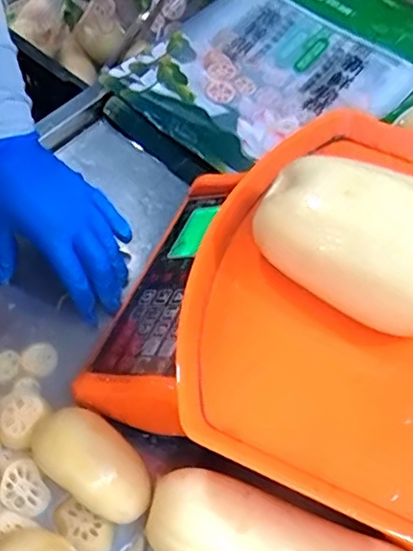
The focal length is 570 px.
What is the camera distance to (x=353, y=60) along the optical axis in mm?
670

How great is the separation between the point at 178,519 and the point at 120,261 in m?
0.229

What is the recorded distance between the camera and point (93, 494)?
0.361m

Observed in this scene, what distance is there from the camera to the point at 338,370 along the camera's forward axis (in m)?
0.360

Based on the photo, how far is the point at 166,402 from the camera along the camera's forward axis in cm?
36.6

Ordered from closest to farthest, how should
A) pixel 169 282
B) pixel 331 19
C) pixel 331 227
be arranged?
pixel 331 227
pixel 169 282
pixel 331 19

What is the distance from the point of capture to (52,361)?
0.450m

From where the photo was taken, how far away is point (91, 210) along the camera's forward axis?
479 mm

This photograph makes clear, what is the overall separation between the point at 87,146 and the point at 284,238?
31.6 centimetres

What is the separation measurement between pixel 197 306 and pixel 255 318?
0.130 ft

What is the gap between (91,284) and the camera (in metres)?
0.478

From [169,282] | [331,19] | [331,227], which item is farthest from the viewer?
[331,19]

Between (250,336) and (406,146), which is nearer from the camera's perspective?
(250,336)

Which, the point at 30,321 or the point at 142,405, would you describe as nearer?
the point at 142,405

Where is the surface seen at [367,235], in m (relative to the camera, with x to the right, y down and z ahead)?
(0.088, -0.019, 0.346)

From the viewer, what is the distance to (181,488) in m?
0.357

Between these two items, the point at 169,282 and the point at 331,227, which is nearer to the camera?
the point at 331,227

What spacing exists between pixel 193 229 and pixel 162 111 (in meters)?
0.152

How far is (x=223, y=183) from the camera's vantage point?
514 millimetres

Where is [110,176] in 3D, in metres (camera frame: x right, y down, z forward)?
(-0.100, -0.096, 0.599)

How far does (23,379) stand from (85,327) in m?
0.073

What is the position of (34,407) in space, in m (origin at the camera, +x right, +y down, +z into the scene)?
(-0.128, 0.098, 0.403)
